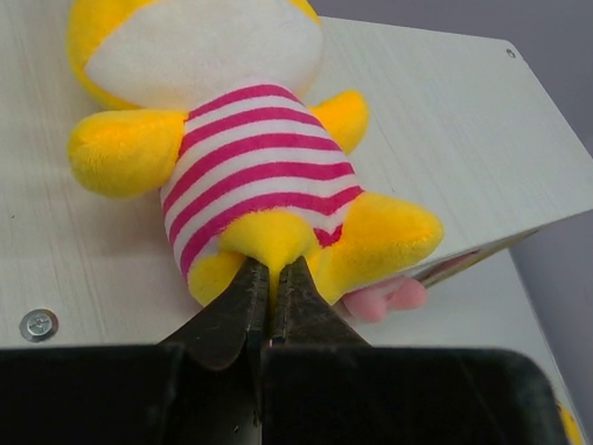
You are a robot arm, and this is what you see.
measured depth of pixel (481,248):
30.3 cm
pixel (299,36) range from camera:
17.9 cm
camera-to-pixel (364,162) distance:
28.1 cm
